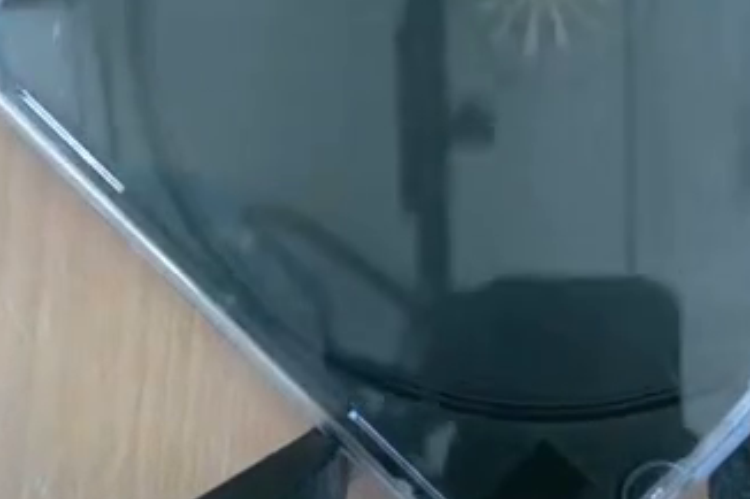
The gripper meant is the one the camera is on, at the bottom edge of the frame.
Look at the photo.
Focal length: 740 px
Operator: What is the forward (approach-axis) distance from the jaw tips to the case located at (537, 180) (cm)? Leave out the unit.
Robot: 2.0
